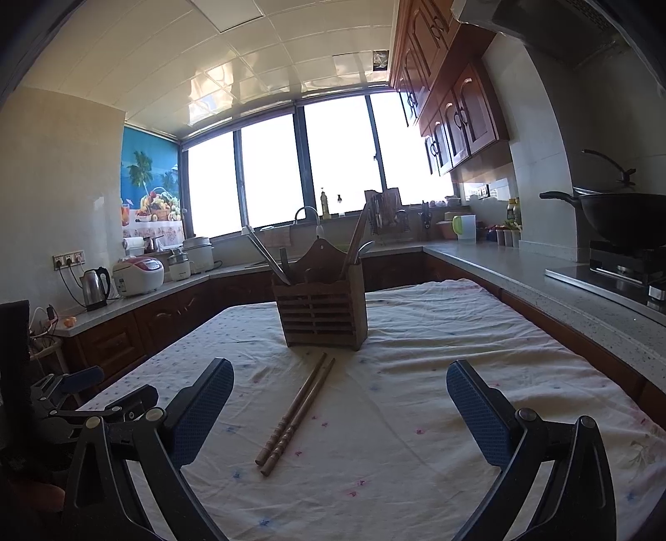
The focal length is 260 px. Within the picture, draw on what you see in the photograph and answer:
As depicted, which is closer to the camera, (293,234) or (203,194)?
(293,234)

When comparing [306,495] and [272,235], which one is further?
[272,235]

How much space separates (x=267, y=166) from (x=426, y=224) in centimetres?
153.2

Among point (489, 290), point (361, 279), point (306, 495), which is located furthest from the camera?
point (489, 290)

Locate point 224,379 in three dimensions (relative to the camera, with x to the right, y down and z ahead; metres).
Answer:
(-0.046, 0.038, 0.092)

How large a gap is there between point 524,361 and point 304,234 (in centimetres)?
192.4

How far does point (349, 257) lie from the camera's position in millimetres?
409

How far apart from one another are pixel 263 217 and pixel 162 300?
4.427 ft

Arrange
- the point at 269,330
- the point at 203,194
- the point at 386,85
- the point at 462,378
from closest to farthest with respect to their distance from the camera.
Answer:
1. the point at 462,378
2. the point at 269,330
3. the point at 386,85
4. the point at 203,194

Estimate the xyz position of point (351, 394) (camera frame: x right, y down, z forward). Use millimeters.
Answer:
(16, 133, 295)

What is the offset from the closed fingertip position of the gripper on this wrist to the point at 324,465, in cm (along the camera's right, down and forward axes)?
(-1.3, 12.2, 5.6)

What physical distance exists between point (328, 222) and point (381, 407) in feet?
6.132

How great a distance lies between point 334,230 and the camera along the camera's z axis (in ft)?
6.599

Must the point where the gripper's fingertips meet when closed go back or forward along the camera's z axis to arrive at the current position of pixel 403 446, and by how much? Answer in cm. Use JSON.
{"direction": "forward", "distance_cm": 6.7}

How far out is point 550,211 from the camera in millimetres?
606

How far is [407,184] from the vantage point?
205.8 cm

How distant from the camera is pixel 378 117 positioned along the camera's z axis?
1.966 m

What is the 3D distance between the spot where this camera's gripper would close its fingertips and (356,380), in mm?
213

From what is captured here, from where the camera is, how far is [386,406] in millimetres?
259

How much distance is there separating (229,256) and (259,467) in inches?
88.23

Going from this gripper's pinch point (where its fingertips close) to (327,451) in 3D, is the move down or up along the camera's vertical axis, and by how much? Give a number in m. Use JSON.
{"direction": "down", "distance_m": 0.118}

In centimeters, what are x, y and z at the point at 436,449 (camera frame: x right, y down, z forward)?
(8.7, 14.5, 18.1)

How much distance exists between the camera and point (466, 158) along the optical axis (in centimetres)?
111.2

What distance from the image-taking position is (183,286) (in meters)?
1.356

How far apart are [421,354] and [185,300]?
1.465 m

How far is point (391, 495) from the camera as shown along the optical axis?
0.470 feet

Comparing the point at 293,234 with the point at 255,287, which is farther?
the point at 293,234
